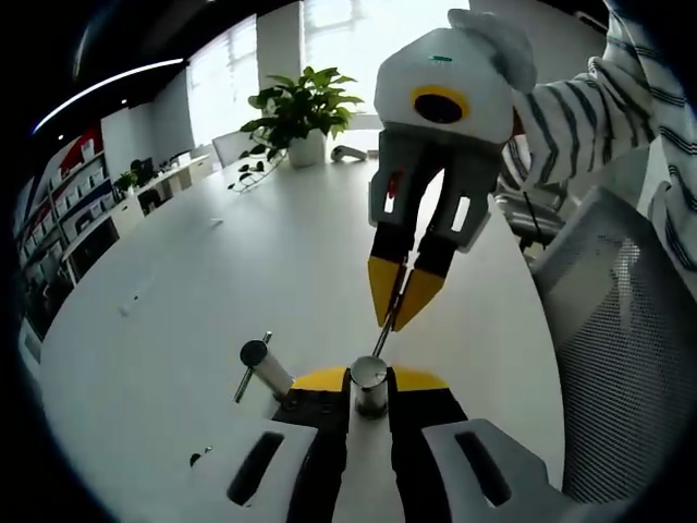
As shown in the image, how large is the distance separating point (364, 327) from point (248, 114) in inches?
134.14

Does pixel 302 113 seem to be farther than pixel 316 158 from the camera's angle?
No

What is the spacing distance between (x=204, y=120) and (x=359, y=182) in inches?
153.34

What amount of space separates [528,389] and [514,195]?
55.31 inches

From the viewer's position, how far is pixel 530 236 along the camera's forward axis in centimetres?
94.7

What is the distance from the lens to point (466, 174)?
0.406ft

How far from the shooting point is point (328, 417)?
7.0 cm

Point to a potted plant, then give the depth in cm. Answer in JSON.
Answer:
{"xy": [306, 109], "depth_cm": 57.9}

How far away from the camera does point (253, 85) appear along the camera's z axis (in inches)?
81.38

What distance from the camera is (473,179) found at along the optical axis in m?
0.12

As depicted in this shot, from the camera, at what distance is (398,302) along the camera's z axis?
0.15 m

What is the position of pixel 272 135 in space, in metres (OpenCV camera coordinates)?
(-0.286, -0.404, 0.593)

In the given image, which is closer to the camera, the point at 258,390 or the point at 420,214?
the point at 258,390

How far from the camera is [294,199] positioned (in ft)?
1.56

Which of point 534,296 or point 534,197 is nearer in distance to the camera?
point 534,296

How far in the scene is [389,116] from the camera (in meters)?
0.10

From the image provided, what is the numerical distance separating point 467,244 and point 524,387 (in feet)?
0.47

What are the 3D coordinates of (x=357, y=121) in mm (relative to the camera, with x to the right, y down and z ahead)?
(-74, -1505, 2070)
